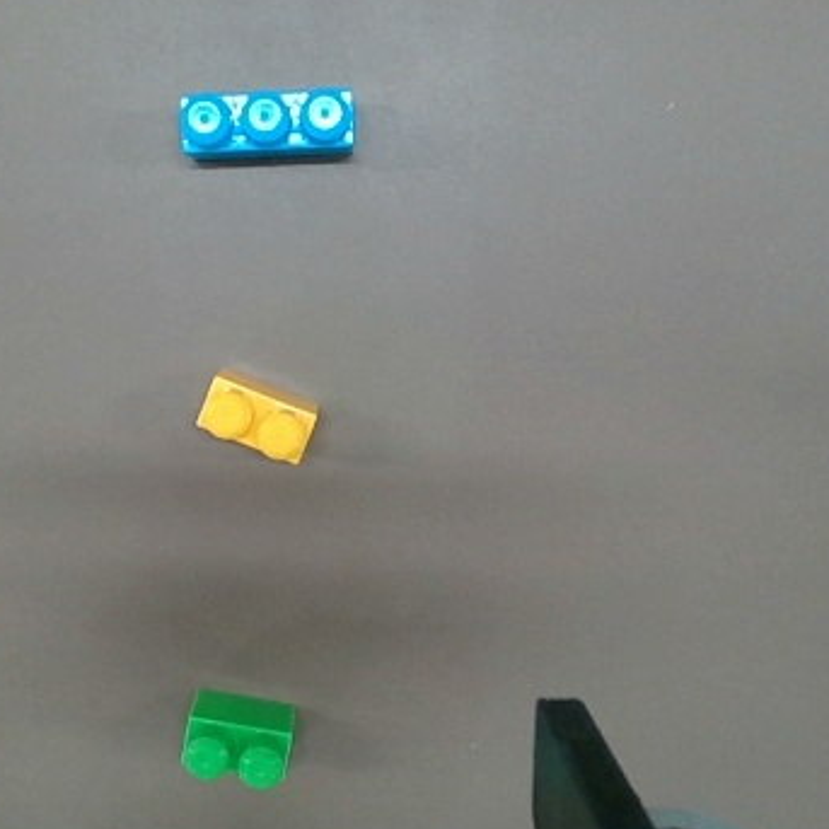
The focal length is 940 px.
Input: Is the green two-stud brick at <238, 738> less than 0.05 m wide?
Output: Nope.
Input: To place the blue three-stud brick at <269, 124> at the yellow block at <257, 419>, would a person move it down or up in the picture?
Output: Down.
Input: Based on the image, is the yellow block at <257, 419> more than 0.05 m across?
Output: Nope.
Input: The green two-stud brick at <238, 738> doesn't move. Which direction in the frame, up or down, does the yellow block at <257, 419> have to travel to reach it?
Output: Down.
